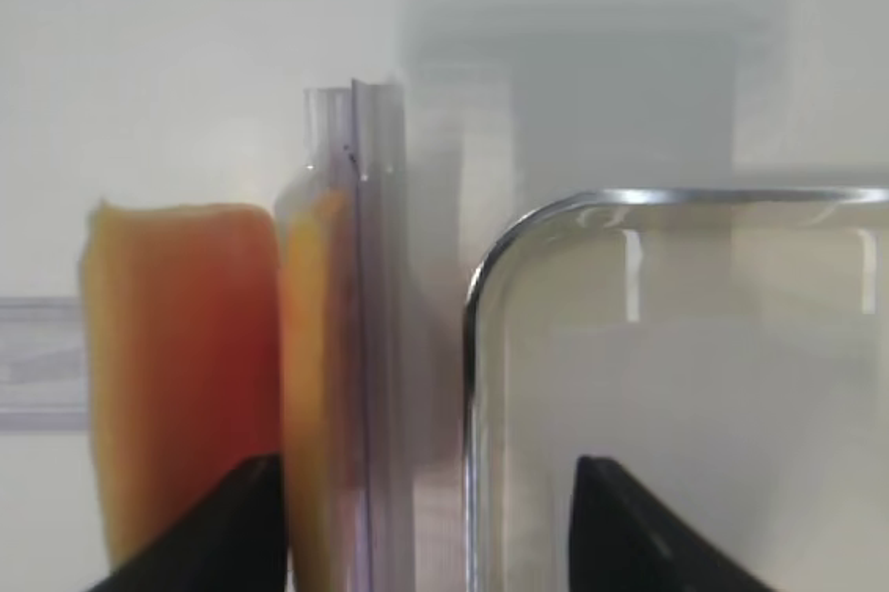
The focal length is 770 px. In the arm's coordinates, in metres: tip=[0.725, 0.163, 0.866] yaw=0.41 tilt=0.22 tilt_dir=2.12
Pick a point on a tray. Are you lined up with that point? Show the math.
Tray: pixel (715, 339)
Spot straight below the gripper: (432, 373)
Offset right in the picture: about 0.070 m
Offset up in the picture: about 0.009 m
Picture right, in the arm's axes = (cos(yaw), sin(yaw)) = (cos(0.41), sin(0.41)) = (0.917, 0.399)
Picture up, in the arm's axes = (-sin(yaw), cos(yaw)) = (-0.399, 0.917)
Move = offset right * picture right + offset up * picture up = 0.070 * (0.917, 0.399) + 0.009 * (-0.399, 0.917) = (0.061, 0.036) m
Target = tip + move = (0.725, 0.163) + (0.061, 0.036) = (0.786, 0.199) m
Length of the move = sqrt(0.061^2 + 0.036^2) = 0.071 m
Lined up (within 0.02 m)? 0.071 >= 0.02, so no
